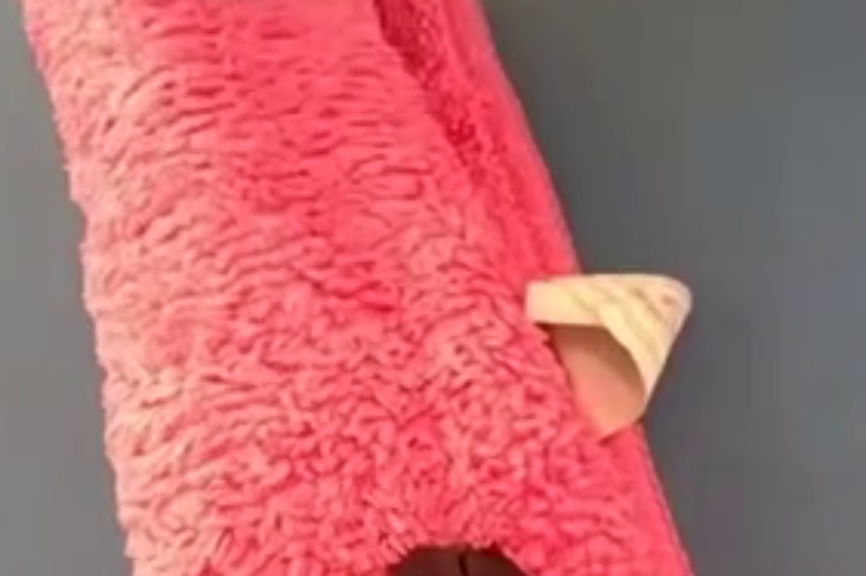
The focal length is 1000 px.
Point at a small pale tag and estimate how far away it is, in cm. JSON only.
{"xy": [611, 315], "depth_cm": 11.2}
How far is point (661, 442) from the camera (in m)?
0.115
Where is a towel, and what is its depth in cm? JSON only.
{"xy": [309, 186], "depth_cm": 11.4}
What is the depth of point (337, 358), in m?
0.107
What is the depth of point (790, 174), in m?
0.122
